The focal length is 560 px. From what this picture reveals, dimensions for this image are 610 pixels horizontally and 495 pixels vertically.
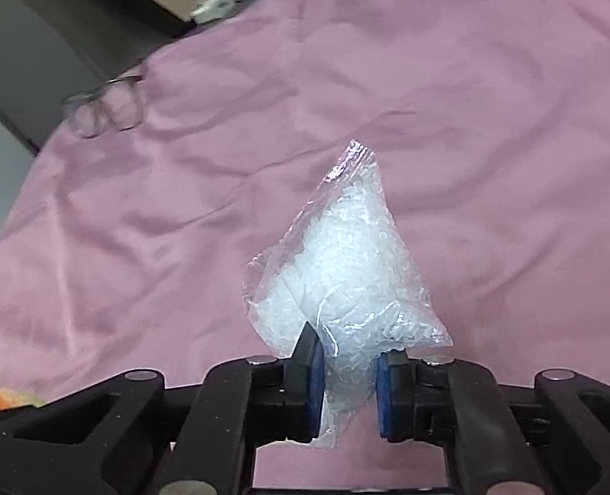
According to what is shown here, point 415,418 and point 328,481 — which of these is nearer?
point 415,418

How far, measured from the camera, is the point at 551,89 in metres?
0.259

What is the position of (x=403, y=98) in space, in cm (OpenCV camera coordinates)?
(5.8, -8.9, 32.4)

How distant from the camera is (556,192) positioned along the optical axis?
0.226 meters

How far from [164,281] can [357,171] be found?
22.0cm

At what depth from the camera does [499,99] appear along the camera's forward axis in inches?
10.94

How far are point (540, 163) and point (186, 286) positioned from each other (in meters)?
0.212

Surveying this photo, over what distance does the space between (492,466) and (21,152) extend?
5.832 feet

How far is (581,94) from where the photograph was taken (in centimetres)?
24.5

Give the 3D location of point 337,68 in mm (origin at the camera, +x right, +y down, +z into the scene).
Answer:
(21, -124, 373)

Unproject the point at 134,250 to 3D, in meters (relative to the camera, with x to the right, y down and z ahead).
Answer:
(-0.122, 0.003, 0.387)

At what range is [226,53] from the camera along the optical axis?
478 mm

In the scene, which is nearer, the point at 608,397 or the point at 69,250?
the point at 608,397

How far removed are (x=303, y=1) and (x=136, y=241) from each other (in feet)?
0.789

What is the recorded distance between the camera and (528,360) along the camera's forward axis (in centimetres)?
19.2

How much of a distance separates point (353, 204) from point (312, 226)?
14 millimetres

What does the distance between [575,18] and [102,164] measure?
0.405 metres

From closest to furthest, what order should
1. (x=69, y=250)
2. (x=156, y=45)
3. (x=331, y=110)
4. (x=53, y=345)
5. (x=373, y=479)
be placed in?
(x=373, y=479), (x=331, y=110), (x=53, y=345), (x=69, y=250), (x=156, y=45)

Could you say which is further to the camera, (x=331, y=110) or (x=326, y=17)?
(x=326, y=17)

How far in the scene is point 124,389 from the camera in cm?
9.1

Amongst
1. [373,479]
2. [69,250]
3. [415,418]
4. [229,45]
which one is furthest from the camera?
[229,45]

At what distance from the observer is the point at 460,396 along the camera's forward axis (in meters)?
0.087

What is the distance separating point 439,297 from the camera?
9.10 inches
